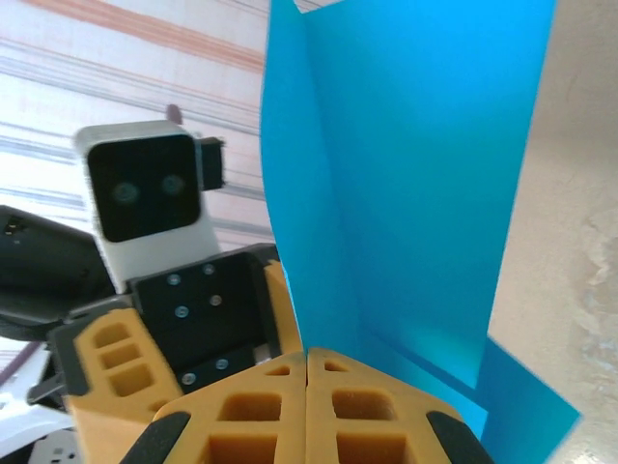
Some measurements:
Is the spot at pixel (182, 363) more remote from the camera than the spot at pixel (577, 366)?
no

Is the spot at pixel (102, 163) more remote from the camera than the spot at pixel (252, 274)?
no

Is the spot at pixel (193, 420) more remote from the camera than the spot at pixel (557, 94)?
no

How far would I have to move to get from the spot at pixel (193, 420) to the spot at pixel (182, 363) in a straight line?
Roughly 110 mm.

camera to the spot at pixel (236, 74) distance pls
Its depth is about 629 mm.

